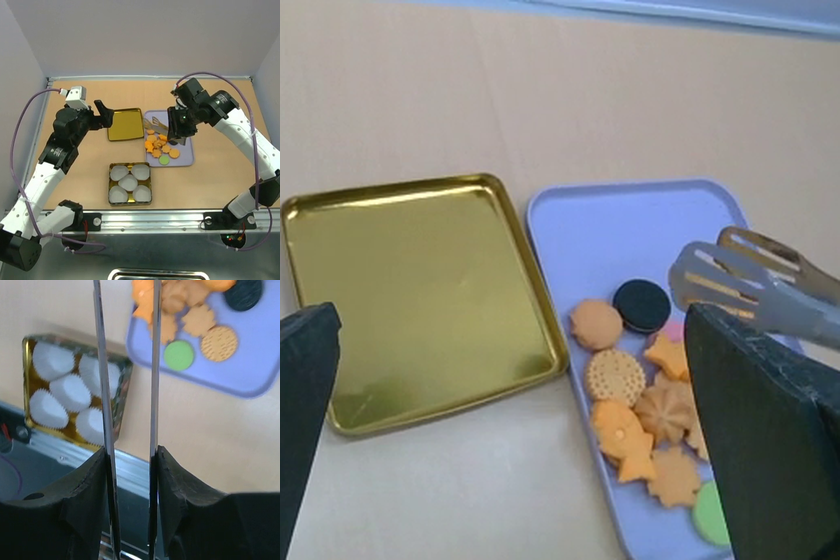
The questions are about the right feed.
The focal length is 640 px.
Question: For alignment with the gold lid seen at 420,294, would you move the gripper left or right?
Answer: Left, no doubt.

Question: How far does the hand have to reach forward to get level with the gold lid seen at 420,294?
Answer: 18.0 centimeters.

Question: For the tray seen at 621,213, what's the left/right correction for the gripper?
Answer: About 8.2 centimeters to the right.

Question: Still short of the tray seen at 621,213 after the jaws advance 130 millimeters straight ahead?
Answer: Yes

